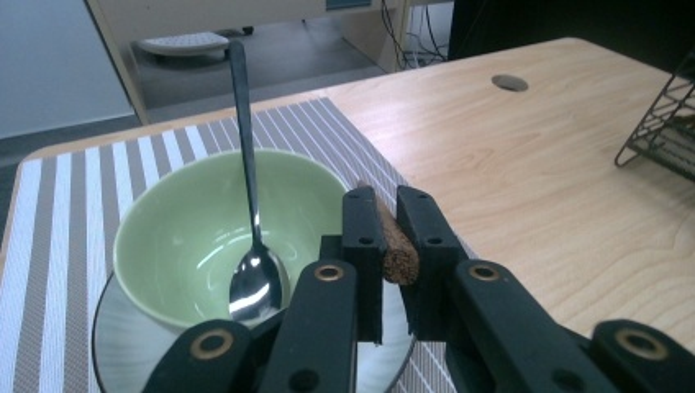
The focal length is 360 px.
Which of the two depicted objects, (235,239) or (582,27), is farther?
(582,27)

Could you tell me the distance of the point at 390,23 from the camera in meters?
1.661

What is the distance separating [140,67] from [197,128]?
1729 mm

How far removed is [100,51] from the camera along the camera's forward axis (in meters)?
1.168

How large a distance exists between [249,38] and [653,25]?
185.8 centimetres

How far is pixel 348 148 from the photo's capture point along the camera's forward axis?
356 mm

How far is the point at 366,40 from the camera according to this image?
1943 mm

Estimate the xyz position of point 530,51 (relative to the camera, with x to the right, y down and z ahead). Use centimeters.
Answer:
(29.1, -23.2, 56.4)

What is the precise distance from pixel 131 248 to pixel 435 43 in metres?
2.079

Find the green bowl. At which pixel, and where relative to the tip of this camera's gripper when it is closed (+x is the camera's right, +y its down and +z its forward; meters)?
[192, 234], offset (-0.104, 0.016, 0.102)

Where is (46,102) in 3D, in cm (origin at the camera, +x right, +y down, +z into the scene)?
(-102.5, -32.0, 119.9)

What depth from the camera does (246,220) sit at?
23.7cm

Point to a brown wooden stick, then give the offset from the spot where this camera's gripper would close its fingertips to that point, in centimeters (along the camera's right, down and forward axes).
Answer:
(397, 249), offset (0.2, 0.5, -3.2)

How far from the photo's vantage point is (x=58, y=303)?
22.4 centimetres

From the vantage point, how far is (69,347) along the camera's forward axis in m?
0.205

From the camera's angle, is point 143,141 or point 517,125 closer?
point 143,141

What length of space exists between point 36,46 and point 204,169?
131.3 centimetres

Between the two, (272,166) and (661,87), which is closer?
(272,166)

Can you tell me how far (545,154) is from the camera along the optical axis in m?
0.364
